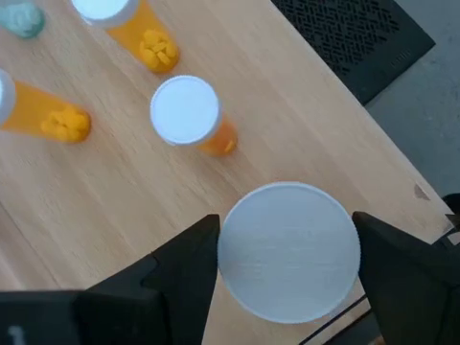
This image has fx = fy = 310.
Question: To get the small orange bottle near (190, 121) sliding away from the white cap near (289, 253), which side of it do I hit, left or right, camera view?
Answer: right

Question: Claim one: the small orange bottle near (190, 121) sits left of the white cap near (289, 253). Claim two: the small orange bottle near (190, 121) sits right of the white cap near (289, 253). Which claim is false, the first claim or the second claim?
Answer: the second claim

